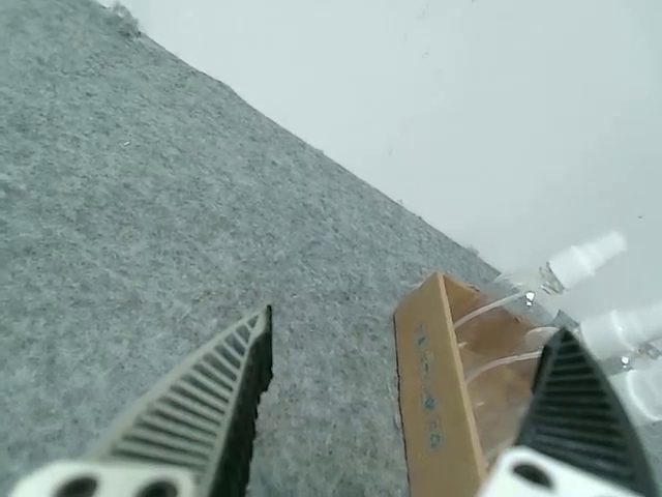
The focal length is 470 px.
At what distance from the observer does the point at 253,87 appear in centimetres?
50.2

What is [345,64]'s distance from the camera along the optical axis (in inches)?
18.50

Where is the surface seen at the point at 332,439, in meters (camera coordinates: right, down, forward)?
(0.002, 0.111, 0.280)

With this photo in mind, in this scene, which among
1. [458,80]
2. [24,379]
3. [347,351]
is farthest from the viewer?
[458,80]

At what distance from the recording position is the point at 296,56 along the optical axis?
47.4cm

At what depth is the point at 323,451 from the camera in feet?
0.888

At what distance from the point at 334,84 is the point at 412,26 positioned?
0.303 feet

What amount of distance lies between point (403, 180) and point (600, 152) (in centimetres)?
20.2

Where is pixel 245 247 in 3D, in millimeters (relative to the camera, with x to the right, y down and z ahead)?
(-61, -4, 340)

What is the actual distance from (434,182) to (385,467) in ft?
1.107

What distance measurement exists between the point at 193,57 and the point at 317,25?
0.443 ft

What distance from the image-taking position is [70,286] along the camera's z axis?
9.83 inches

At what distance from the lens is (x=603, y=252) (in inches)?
12.41

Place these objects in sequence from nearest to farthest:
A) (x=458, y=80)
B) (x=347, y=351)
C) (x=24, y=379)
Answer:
(x=24, y=379)
(x=347, y=351)
(x=458, y=80)

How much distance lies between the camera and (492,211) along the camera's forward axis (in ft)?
1.796

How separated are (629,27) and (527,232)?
0.752 ft

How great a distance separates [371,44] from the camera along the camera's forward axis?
455 millimetres

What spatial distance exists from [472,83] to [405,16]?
0.298 feet

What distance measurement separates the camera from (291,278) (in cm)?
34.7

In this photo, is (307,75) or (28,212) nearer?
(28,212)

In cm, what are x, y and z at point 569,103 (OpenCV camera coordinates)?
(23.6, -14.8, 46.3)

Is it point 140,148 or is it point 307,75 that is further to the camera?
point 307,75

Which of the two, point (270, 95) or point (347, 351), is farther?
point (270, 95)
